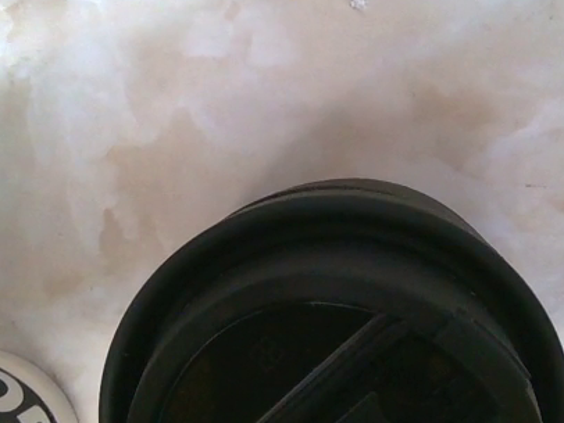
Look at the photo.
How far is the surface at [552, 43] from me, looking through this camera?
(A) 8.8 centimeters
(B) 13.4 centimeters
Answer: (B) 13.4 centimeters
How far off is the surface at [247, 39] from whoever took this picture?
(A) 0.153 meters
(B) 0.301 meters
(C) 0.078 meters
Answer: (A) 0.153 meters
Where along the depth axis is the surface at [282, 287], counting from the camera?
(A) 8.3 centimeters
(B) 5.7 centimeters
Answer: (A) 8.3 centimeters
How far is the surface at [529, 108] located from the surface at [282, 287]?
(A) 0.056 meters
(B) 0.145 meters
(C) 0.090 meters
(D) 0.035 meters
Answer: (C) 0.090 meters
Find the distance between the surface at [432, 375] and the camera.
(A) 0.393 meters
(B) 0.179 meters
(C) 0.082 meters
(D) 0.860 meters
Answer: (C) 0.082 meters
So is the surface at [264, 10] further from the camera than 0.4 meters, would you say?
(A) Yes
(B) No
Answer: (B) No
